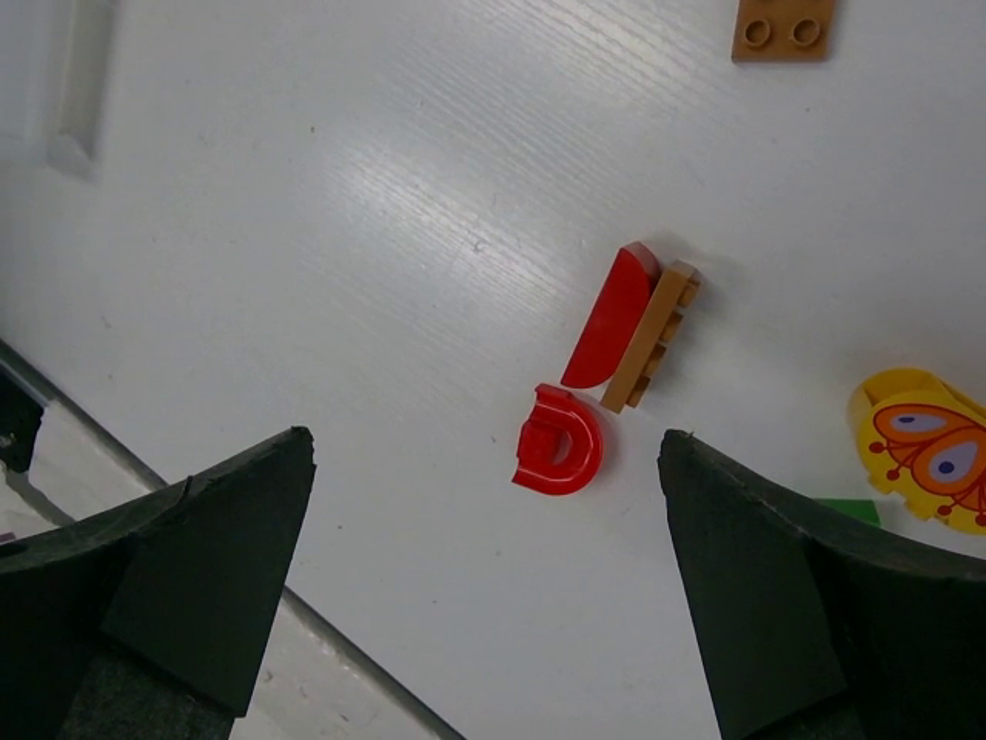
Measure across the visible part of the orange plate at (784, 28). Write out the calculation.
Real span ~ 3.2 cm
Edges: (735, 31), (829, 31)
Span in the image = 829 - 735 = 94 px
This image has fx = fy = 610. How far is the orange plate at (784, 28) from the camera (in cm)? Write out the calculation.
Depth = focal length * real span / span in the image = 610 * 3.2 / 94 = 20.8 cm
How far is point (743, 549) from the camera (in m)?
0.095
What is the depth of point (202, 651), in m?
0.098
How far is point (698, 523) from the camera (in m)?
0.118
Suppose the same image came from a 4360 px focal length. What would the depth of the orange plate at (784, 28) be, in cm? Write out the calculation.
Depth = focal length * real span / span in the image = 4360 * 3.2 / 94 = 148.4 cm
